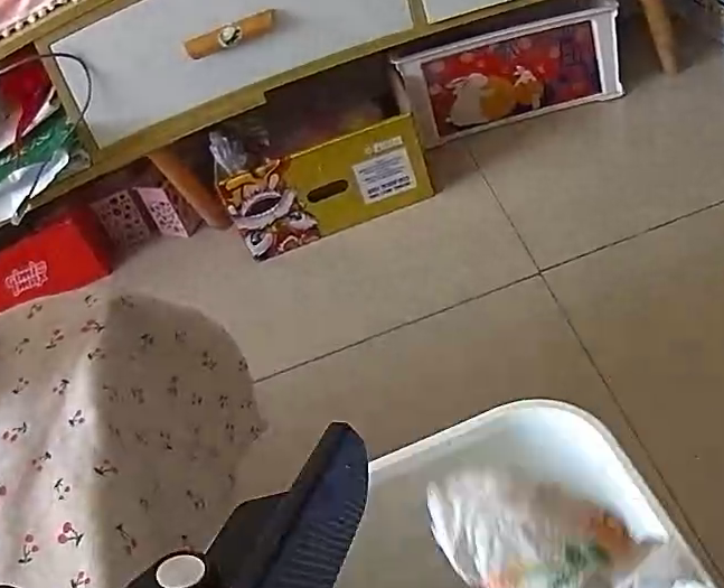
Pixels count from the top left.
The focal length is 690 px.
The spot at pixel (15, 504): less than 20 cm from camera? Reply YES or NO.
NO
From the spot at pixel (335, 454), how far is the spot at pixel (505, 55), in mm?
943 mm
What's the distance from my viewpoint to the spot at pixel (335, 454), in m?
0.115 m
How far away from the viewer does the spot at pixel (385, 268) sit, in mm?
874 mm
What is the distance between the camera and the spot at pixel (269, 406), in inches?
30.4 in
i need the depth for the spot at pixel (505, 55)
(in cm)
95.5 cm
